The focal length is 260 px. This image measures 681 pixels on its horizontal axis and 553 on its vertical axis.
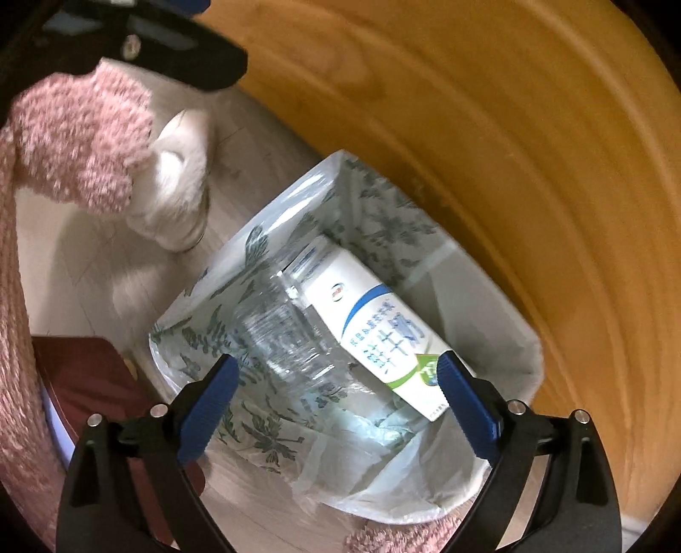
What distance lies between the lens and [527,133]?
0.391 feet

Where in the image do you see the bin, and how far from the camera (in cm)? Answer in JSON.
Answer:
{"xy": [528, 340], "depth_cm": 20.6}

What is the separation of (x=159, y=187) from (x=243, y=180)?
192 mm

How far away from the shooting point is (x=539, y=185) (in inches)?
5.49

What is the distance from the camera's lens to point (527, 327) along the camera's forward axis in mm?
209

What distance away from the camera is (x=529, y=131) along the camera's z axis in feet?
0.381

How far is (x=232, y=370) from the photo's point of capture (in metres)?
0.101

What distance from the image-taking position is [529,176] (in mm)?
143

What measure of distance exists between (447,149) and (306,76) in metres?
0.215

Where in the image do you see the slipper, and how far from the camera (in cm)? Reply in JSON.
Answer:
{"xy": [179, 204], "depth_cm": 28.9}

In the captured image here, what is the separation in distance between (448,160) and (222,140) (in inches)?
17.00

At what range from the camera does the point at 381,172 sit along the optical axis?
1.011 ft

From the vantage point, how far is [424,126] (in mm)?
198

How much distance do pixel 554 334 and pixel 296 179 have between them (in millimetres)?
445

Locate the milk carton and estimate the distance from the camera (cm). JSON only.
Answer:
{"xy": [375, 328], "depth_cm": 26.9}

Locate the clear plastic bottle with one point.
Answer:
[281, 336]

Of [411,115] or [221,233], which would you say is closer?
[411,115]

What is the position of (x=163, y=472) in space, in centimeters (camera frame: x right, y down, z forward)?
(-4.4, 4.8, 4.2)

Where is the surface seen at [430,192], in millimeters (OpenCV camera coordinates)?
(102, -97, 261)

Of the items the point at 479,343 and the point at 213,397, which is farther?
the point at 479,343

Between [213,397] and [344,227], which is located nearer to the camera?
[213,397]
